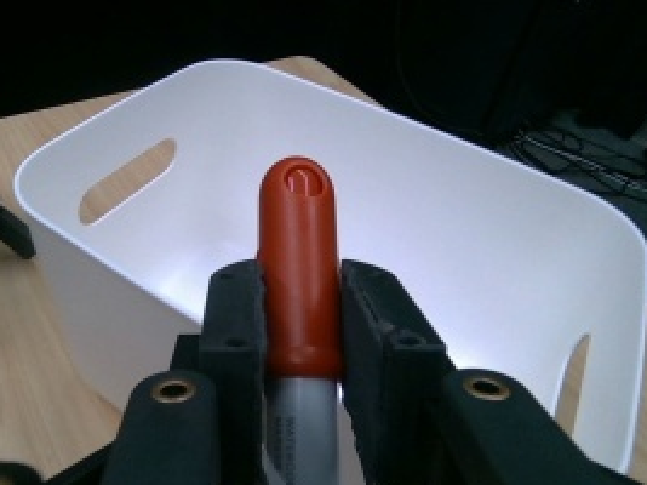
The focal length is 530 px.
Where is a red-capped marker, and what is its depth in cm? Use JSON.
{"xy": [301, 260], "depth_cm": 10.1}
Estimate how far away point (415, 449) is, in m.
0.077
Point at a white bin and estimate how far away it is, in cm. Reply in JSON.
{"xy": [497, 234], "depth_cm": 29.9}
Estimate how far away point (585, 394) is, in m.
0.217
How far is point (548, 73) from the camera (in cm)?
170.0
